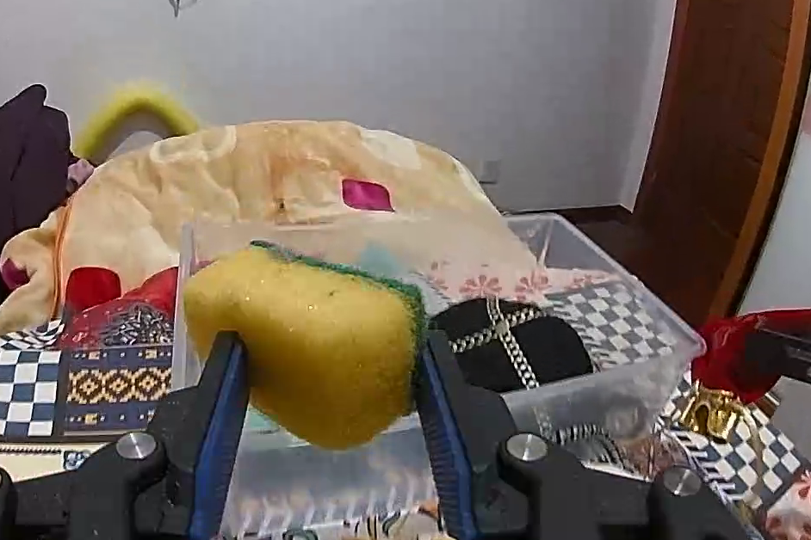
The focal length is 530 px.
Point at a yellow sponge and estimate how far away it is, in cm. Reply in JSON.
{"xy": [331, 334], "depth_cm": 10.1}
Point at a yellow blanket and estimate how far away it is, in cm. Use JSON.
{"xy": [249, 172], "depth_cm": 83.8}
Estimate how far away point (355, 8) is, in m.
1.592
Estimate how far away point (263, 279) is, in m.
0.114
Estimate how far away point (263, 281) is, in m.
0.114
